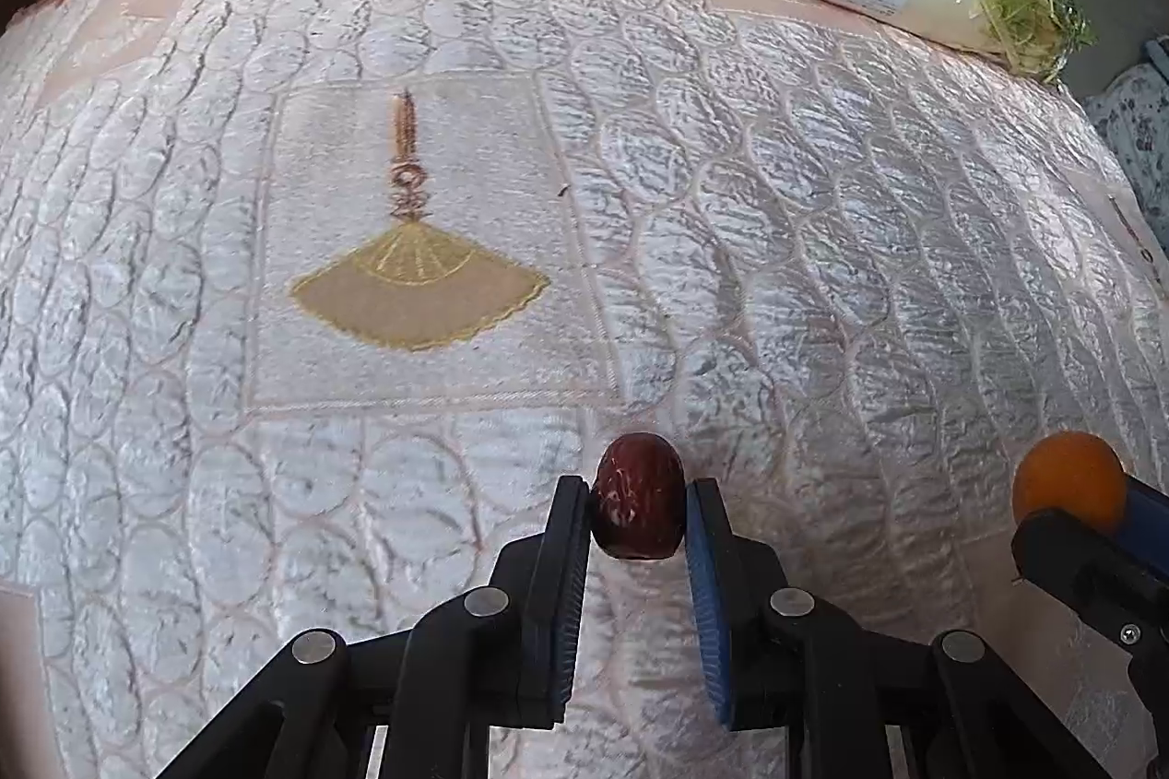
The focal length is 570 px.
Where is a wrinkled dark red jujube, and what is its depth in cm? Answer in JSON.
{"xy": [638, 499], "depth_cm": 11.5}
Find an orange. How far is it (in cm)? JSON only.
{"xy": [1073, 474], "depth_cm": 10.3}
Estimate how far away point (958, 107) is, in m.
0.241
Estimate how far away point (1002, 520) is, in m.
0.157
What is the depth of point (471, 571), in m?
0.129
